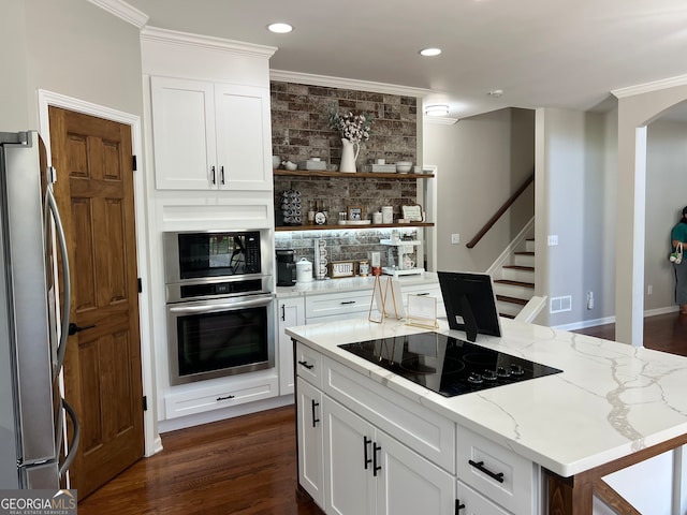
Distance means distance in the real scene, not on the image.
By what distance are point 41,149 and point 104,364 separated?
5.72 feet

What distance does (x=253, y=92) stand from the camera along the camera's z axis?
376 cm

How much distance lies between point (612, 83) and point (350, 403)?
175 inches

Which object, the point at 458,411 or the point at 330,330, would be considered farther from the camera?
the point at 330,330

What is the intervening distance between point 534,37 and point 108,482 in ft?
13.1

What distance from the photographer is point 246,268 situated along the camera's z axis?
12.3ft

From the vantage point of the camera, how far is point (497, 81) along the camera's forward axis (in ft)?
15.6

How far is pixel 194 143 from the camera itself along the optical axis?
3.54 metres

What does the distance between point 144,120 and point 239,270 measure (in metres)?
1.21

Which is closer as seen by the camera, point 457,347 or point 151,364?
point 457,347

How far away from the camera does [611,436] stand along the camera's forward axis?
130cm

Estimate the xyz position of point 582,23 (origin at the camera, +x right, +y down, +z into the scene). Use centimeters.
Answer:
(156, -154, 331)

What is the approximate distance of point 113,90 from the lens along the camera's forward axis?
296 centimetres

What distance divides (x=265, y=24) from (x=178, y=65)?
690 mm

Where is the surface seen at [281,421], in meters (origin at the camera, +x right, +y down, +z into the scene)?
(-0.46, 1.22, 3.78)

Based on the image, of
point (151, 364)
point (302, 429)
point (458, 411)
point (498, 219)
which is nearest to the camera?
point (458, 411)

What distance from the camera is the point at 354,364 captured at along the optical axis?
201 centimetres

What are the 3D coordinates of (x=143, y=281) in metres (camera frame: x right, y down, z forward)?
(-1.28, 0.15, 3.25)

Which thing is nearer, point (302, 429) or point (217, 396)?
point (302, 429)

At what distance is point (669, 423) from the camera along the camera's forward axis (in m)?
1.37

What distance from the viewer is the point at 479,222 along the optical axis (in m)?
6.91

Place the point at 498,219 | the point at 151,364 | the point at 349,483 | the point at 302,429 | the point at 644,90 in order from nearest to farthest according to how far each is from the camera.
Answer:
the point at 349,483 → the point at 302,429 → the point at 151,364 → the point at 644,90 → the point at 498,219

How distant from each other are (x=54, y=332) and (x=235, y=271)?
221cm
